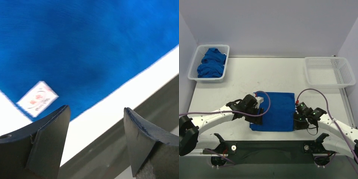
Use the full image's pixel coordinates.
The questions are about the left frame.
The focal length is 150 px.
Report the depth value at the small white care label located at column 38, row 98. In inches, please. 6.5 in
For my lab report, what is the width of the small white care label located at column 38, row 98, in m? 0.038 m
